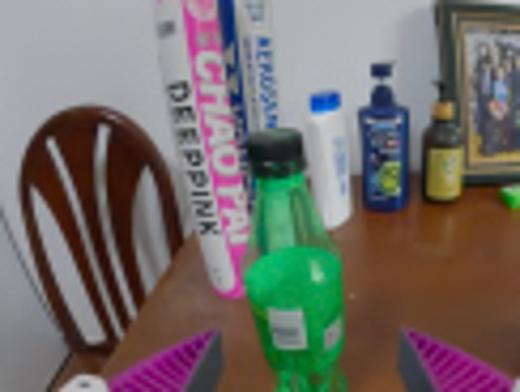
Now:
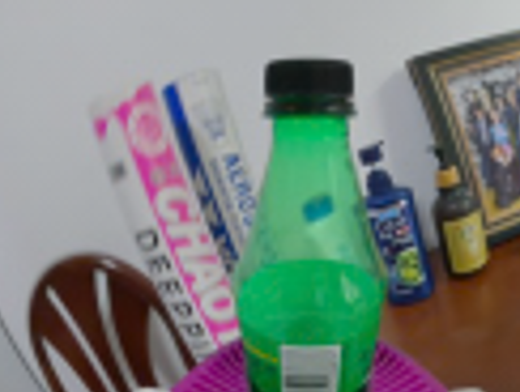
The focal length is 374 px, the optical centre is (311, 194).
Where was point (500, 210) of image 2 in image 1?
[483, 157]
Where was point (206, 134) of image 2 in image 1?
[247, 15]
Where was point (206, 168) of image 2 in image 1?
[239, 44]
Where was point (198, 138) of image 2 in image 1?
[238, 17]
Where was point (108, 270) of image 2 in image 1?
[113, 125]
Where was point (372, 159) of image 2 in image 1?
[382, 74]
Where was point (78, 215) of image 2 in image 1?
[92, 72]
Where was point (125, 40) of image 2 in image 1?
out of view
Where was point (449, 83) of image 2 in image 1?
[467, 32]
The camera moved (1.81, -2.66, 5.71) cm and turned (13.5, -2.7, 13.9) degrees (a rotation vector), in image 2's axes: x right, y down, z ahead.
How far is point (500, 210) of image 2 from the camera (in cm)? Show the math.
In image 1: (483, 157)
Lens distortion: too large to triangulate
Depth by eye ≈ 59.7 cm
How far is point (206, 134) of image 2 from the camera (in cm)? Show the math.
In image 1: (247, 15)
Lens distortion: too large to triangulate
Depth by eye ≈ 37.8 cm
